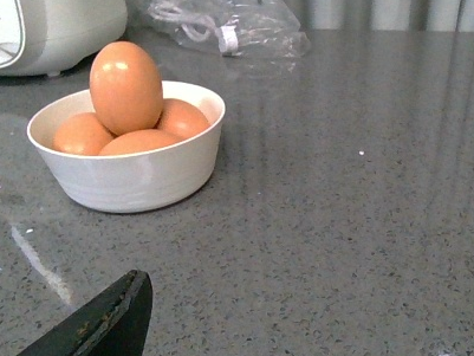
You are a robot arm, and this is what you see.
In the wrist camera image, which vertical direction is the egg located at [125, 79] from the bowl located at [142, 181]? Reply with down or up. up
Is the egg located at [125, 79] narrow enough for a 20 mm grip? No.
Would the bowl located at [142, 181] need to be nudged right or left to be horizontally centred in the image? right
